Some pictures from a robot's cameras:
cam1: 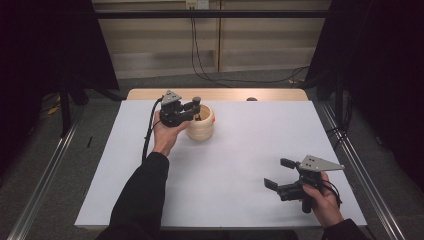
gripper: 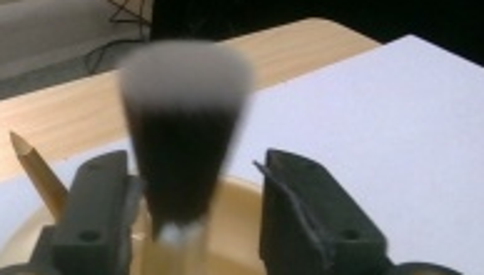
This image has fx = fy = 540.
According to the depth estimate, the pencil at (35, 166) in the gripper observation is 9.4 cm from the camera.
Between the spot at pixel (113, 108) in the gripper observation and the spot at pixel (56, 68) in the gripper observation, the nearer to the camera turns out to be the spot at pixel (113, 108) in the gripper observation.
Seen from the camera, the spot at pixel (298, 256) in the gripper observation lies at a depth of 9.0 cm.
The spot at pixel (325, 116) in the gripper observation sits 40.5 cm from the camera.
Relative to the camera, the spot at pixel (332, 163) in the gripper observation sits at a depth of 35.7 cm.
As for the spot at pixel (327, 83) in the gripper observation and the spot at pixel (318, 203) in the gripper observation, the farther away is the spot at pixel (327, 83) in the gripper observation.
